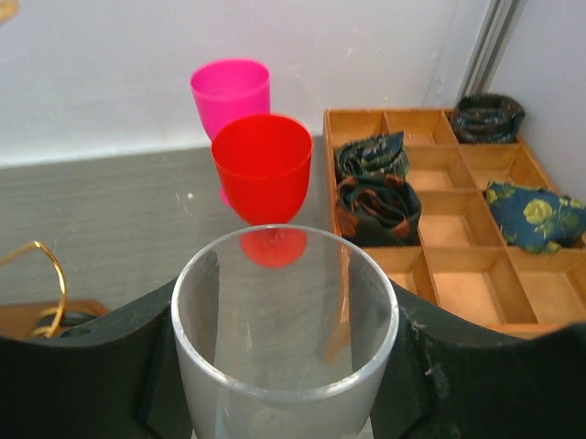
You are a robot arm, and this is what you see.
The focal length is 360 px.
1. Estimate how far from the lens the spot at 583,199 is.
38.9 cm
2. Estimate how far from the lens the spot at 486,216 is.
39.3 cm
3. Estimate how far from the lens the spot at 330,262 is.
13.3 cm
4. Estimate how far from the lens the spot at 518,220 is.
36.1 cm
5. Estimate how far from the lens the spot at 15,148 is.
55.5 cm
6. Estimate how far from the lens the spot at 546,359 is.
4.0 cm
